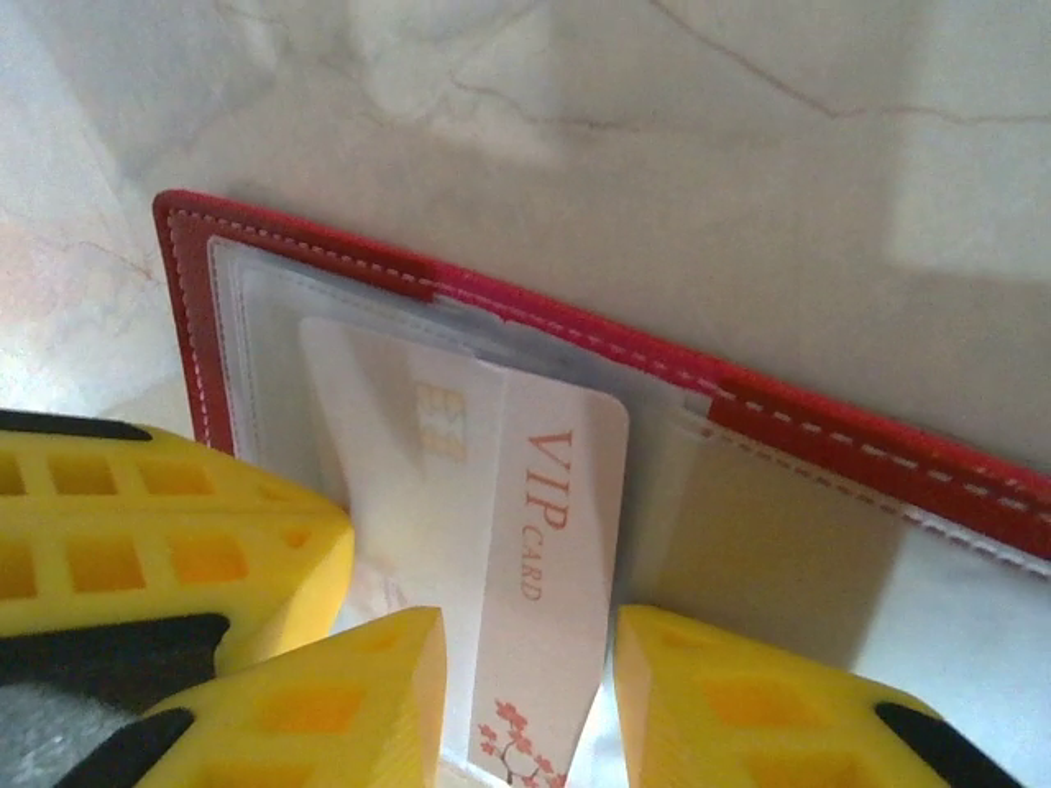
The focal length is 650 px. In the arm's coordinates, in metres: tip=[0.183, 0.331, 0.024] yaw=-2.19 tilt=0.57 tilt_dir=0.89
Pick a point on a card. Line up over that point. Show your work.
Card: pixel (526, 544)
Spot straight below the gripper: (546, 618)
Gap right in the picture ≈ -0.004 m
Gap up in the picture ≈ 0.012 m
Picture right, in the arm's axes = (cos(yaw), sin(yaw)) = (cos(-2.19), sin(-2.19)) = (-0.580, -0.814)
Picture up, in the arm's axes = (-sin(yaw), cos(yaw)) = (0.814, -0.580)
Move = gap right × picture right + gap up × picture up = -0.004 × (-0.580, -0.814) + 0.012 × (0.814, -0.580) = (0.012, -0.004) m
New position = tip + move = (0.183, 0.331) + (0.012, -0.004) = (0.195, 0.327) m
Distance to move = √(0.012² + (-0.004)²) = 0.013 m
Already lined up (within 0.02 m)? 0.013 < 0.02, so yes
